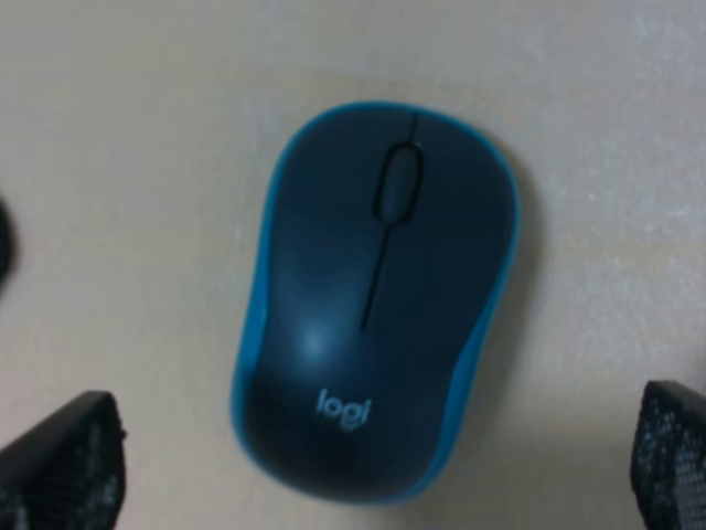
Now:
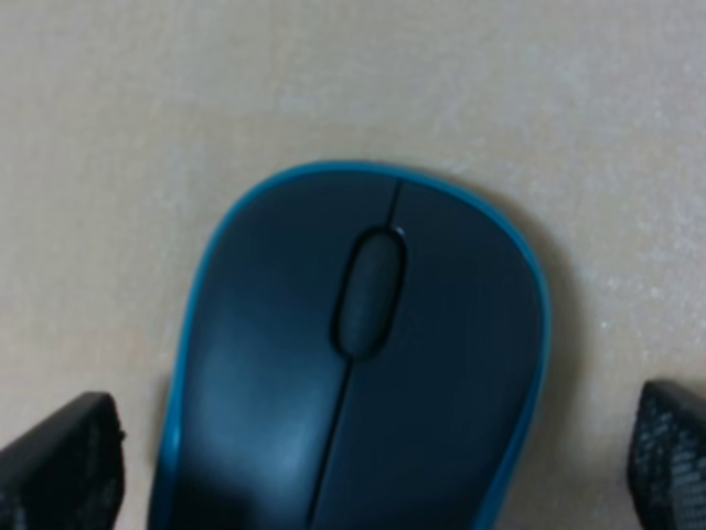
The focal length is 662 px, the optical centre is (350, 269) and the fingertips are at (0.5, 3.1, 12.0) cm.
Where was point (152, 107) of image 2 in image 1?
[229, 66]
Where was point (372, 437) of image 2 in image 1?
[401, 280]
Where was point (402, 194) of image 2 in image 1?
[419, 120]
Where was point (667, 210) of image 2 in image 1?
[603, 139]
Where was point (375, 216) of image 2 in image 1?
[401, 134]
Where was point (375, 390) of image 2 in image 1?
[403, 248]
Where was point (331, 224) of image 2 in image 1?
[371, 139]
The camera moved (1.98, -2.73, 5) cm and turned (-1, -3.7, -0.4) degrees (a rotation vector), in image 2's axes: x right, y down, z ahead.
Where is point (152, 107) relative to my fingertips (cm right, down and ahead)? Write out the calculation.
Same point in image 1: (229, 66)
Lens distortion: small
With the camera's turn undone = (229, 66) rotated by (1, 3.7, 0.4) degrees = (274, 55)
Parallax in x = 274 - 152 = 122 px
Pixels from centre = 274 - 350 = -76 px
Depth = (focal length * move right - pixels from centre * move ahead) / parallax = (662 * 1.98 - (-76) * 5) / 122 = (1310.76 - (-380)) / 122 = 1690.76 / 122 = 13.9 cm
Right of the camera = (x - centre x) * depth / focal length = (152 - 350) * 13.9 / 662 = -4.2 cm
Down from the camera = (y - centre y) * depth / focal length = (107 - 269) * 13.9 / 662 = -3.4 cm
Offset = (right, down, depth) - fingertips = (-4.2, -3.4, 13.9) - (0.5, 3.1, 12.0) = (-4.7, -6.5, 1.9) cm
Between the fingers? no
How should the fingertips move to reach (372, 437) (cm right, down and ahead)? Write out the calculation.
Same point in image 1: (401, 280)
Lens distortion: small
With the camera's turn undone = (401, 280) rotated by (1, 3.7, 0.4) degrees = (444, 269)
Parallax in y = 269 - 437 = -168 px
Pixels from centre = 269 - 269 = 0 px
Depth = (focal length * move down - pixels from centre * move ahead) / parallax = (662 * (-2.73) - 0 * 5) / (-168) = (-1807.26 - 0) / (-168) = -1807.26 / (-168) = 10.8 cm
Right of the camera = (x - centre x) * depth / focal length = (372 - 350) * 10.8 / 662 = 0.4 cm
Down from the camera = (y - centre y) * depth / focal length = (437 - 269) * 10.8 / 662 = 2.7 cm
Offset = (right, down, depth) - fingertips = (0.4, 2.7, 10.8) - (0.5, 3.1, 12.0) = (-0.1, -0.4, -1.2) cm
Between the fingers? yes
